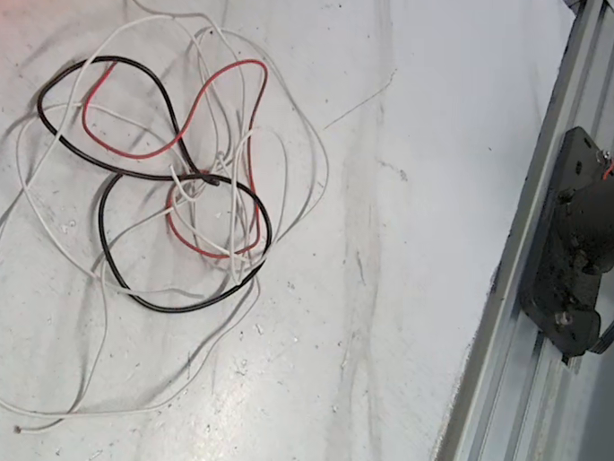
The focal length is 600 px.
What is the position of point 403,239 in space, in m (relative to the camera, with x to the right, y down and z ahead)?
(0.058, 0.008, 0.432)

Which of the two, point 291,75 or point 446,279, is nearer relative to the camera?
point 291,75

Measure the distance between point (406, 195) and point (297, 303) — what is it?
0.427ft

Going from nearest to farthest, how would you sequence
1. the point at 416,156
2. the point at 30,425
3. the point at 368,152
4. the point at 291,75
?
1. the point at 30,425
2. the point at 291,75
3. the point at 368,152
4. the point at 416,156

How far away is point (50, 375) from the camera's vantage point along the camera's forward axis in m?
0.244

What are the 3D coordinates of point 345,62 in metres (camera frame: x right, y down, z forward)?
(0.020, -0.104, 0.443)

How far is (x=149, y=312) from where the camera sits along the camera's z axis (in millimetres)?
287

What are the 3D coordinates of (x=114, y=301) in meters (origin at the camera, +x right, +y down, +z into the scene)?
(-0.091, 0.032, 0.275)

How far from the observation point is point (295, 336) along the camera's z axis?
1.134 feet

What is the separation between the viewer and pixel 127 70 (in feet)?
1.043

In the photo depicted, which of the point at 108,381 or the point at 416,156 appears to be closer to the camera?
the point at 108,381

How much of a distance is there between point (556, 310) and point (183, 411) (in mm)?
323

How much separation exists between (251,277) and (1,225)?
13.7cm

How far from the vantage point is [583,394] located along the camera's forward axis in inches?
20.58

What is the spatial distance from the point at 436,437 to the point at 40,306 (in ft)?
0.858

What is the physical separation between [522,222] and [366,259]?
185 mm

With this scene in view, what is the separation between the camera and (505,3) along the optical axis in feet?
2.004

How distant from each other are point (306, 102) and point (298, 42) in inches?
1.56

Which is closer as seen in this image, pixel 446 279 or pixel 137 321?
pixel 137 321

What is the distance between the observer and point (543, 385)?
49.2 centimetres

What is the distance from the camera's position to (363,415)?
1.196 ft

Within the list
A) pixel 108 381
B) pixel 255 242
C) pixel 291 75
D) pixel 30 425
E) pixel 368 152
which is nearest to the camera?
pixel 30 425

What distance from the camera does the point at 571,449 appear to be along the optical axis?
1.611 feet
